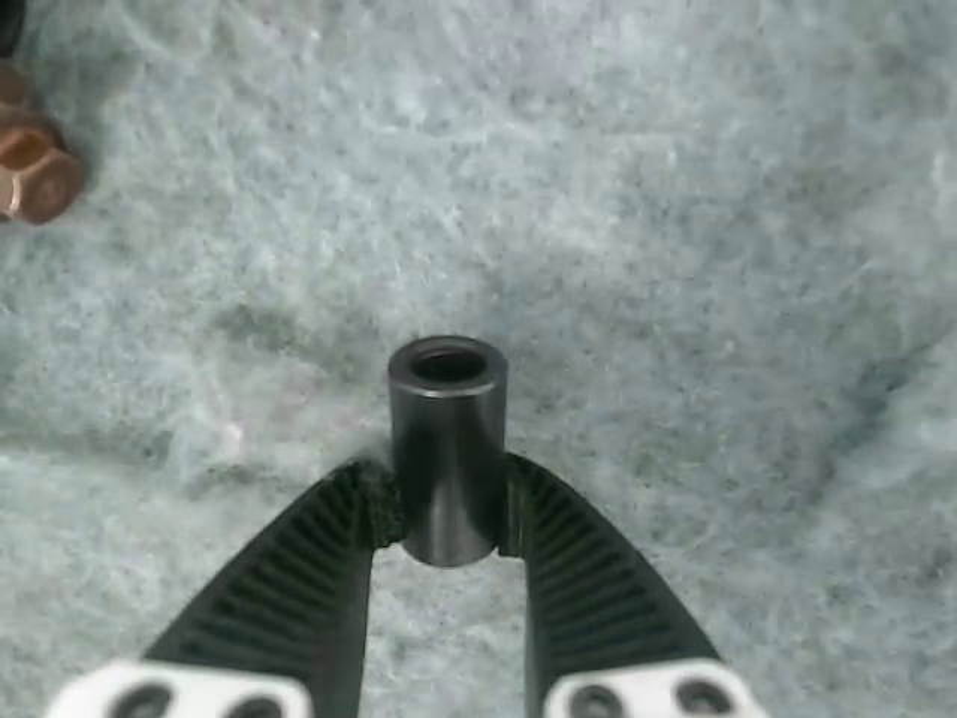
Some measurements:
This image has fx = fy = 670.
- The held sleeve — how wide is it in reality? A rough figure will do.
- 0.02m.
- Give me a length estimate for the held sleeve. A rough figure will do.
- 0.04m.
- please estimate depth for the held sleeve
A rough figure will do.
- 0.10m.
